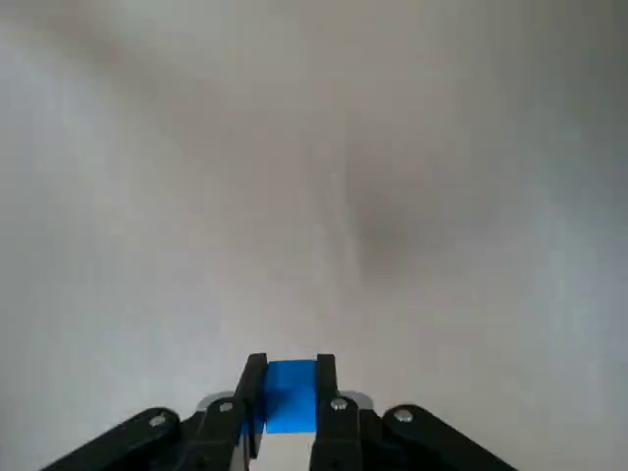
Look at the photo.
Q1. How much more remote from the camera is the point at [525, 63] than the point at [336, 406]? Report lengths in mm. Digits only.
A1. 135

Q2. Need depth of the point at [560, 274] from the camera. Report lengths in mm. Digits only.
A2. 238

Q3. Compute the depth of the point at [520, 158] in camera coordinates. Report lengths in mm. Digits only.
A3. 241

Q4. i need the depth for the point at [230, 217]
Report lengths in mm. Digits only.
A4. 256

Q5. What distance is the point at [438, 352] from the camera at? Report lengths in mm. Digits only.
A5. 246

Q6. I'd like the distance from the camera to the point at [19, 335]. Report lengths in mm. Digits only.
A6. 262

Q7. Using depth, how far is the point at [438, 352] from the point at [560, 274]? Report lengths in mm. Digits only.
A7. 92

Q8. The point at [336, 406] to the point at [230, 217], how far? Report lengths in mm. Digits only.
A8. 174

